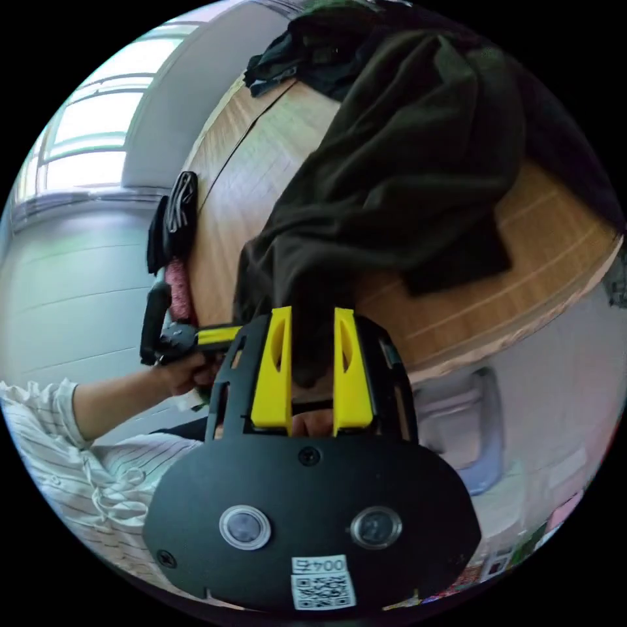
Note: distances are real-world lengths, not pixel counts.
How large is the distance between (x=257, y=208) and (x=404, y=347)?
1.561 feet

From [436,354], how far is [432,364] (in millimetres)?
18

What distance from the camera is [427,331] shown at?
0.236 meters

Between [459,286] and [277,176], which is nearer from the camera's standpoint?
[459,286]

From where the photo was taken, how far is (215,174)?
0.584 m

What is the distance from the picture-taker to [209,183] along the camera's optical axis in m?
0.626

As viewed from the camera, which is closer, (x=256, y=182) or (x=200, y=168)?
(x=256, y=182)

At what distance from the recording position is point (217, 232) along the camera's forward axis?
1.932 ft

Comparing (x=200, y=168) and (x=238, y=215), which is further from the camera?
(x=200, y=168)

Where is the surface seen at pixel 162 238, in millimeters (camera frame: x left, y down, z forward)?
(795, -436, 743)

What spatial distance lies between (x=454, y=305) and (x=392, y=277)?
9.9 cm

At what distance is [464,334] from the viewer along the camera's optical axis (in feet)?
0.661

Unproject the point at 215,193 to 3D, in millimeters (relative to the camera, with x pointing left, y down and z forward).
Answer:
(381, -506, 582)

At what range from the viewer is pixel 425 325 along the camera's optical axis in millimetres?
237

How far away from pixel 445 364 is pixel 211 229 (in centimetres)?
83.5

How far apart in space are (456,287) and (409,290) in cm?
6.8

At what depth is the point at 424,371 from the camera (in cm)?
24.8

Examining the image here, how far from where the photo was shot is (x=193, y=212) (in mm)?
717

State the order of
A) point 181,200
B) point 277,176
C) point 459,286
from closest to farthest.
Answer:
1. point 459,286
2. point 277,176
3. point 181,200

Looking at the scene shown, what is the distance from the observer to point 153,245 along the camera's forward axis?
2.535ft

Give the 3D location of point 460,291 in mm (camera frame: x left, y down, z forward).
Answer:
(-203, -37, 199)

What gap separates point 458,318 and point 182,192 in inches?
44.57

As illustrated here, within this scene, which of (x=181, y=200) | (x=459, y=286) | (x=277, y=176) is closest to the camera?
(x=459, y=286)
